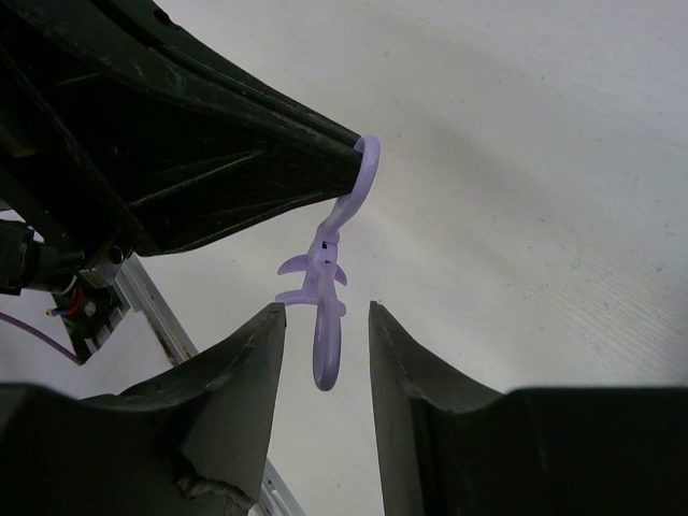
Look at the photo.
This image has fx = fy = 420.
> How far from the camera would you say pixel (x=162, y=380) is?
8.1 cm
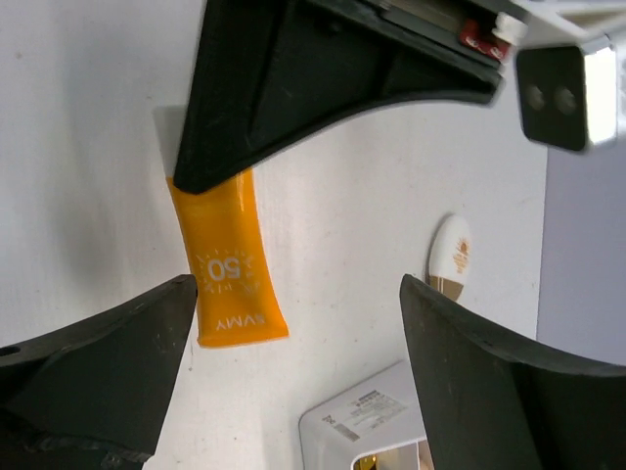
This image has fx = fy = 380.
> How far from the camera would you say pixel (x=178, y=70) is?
24.8 cm
